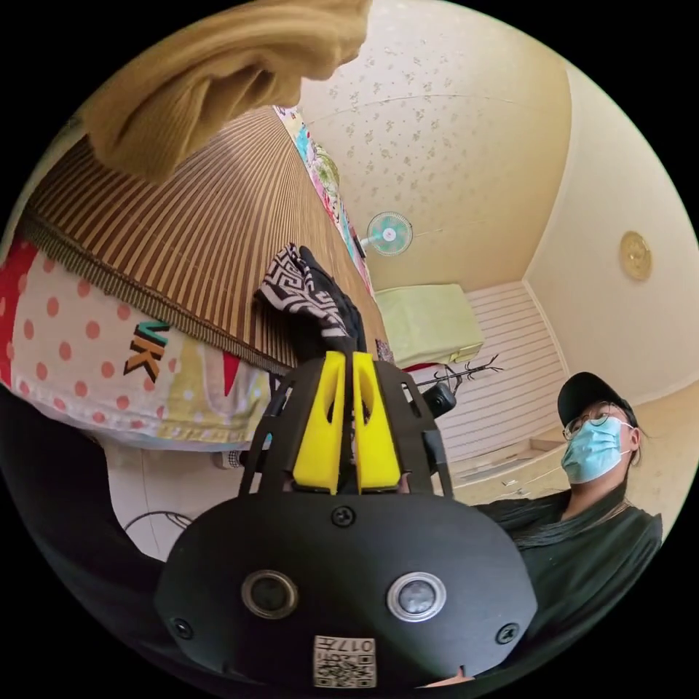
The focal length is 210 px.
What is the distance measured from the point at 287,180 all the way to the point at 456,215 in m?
2.057

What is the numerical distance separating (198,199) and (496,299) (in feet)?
11.628

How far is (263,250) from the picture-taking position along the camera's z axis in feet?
0.894

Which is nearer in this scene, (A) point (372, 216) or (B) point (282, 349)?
(B) point (282, 349)

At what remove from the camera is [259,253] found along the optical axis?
10.21 inches

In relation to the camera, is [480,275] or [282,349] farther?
[480,275]

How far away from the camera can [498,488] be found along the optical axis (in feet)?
3.773

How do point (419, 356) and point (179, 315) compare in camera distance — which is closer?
point (179, 315)

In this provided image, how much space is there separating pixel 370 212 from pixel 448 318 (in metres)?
1.615

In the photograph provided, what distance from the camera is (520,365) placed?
234.9 cm

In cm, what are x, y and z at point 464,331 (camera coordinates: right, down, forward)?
(145.8, -32.9, 243.8)

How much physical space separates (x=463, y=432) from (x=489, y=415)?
43.7cm

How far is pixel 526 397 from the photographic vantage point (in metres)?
2.224

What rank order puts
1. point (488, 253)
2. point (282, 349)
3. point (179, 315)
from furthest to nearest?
point (488, 253), point (282, 349), point (179, 315)

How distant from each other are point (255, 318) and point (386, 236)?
1.817 m

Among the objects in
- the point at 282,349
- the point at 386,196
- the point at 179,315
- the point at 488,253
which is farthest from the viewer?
the point at 488,253

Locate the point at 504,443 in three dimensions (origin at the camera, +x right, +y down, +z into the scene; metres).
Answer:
(2.059, 1.162, 2.190)

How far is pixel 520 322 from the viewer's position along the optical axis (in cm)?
246.9

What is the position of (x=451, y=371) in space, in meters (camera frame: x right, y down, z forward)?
(1.286, 0.191, 2.493)

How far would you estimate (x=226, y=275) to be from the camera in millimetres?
186

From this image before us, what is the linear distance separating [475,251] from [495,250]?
1.046 feet

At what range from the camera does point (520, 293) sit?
2554mm

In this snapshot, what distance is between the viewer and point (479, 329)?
2418mm
